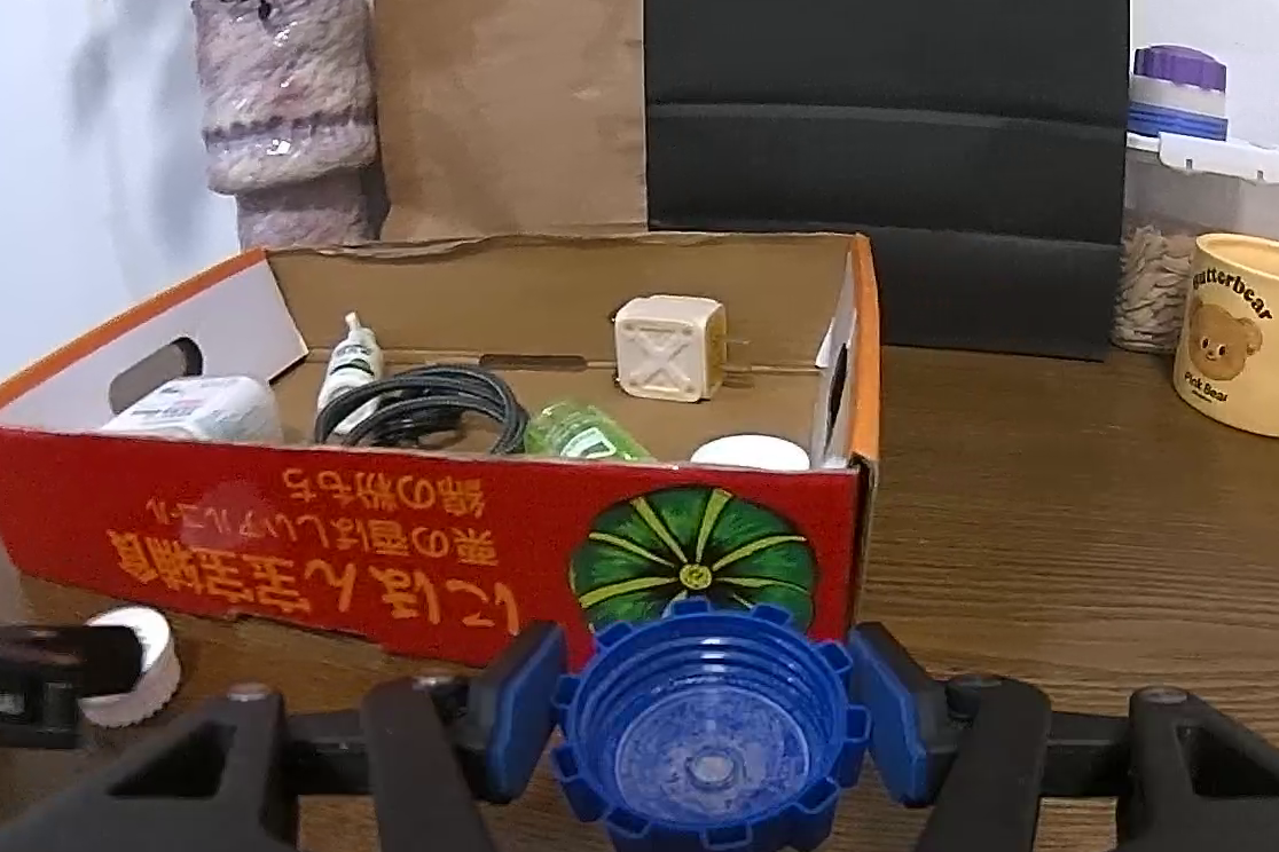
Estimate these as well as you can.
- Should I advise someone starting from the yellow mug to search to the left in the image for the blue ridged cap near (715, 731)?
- yes
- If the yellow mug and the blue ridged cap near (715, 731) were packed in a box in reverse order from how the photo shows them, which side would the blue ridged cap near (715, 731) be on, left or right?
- right
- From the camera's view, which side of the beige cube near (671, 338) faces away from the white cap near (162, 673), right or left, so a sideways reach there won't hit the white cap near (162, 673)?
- right
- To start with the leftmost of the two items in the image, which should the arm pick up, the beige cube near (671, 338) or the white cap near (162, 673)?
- the white cap
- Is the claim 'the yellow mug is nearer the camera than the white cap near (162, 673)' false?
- yes
